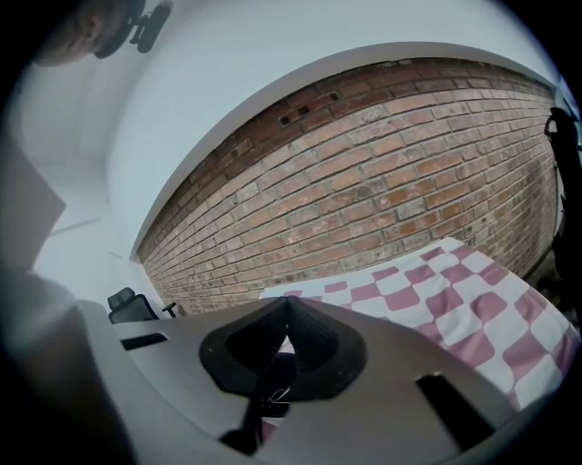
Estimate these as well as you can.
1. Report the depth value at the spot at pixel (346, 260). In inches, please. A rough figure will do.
20
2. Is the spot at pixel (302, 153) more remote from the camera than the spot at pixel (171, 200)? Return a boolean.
False
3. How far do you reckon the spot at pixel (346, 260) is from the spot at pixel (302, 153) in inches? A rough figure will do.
17
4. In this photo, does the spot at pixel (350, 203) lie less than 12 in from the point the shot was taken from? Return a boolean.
False
